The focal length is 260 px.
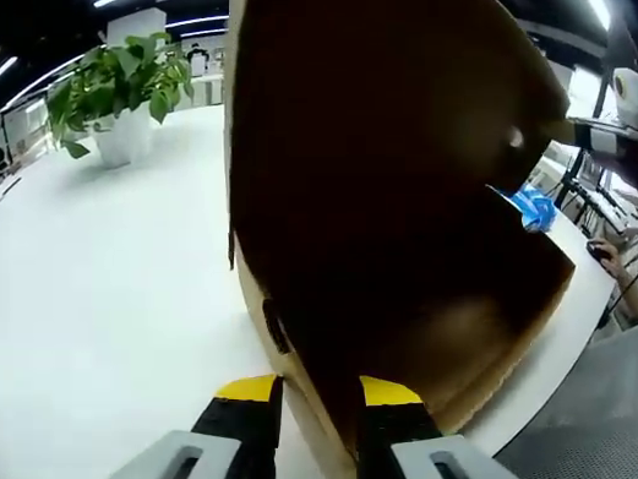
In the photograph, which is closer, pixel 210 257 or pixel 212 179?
pixel 210 257

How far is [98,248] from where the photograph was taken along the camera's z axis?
0.792ft

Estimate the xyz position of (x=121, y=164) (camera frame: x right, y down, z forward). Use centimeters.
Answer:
(-43.3, -17.4, 43.0)

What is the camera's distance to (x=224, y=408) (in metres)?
0.07

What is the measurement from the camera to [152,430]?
0.374 feet

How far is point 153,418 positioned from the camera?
0.12 metres

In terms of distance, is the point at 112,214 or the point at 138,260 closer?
the point at 138,260

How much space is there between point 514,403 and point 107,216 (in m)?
0.55

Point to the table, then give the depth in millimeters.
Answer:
(99,281), 205 millimeters

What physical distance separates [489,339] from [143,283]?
346 mm

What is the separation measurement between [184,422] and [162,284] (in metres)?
0.14

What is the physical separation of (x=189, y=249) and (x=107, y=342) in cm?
13.6

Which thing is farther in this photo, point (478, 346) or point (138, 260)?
point (138, 260)

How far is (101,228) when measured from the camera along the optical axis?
27.0cm

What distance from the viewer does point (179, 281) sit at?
223 millimetres

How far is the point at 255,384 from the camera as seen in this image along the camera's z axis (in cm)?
9.1

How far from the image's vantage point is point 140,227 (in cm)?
27.9

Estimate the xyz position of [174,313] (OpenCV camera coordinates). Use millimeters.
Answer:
(-127, 63, 195)
